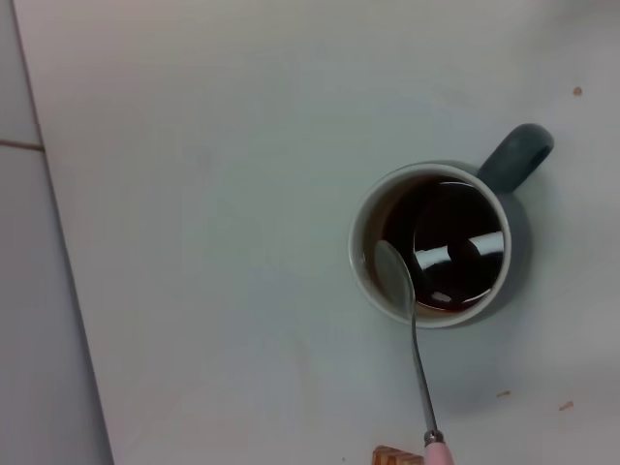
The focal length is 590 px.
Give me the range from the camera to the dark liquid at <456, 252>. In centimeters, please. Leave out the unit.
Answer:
34.6
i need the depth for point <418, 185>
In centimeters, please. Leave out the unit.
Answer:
32.1
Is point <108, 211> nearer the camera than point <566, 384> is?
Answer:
no
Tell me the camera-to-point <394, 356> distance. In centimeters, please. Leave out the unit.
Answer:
37.3
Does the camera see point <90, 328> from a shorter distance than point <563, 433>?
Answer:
no
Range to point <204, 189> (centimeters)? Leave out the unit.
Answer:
42.5
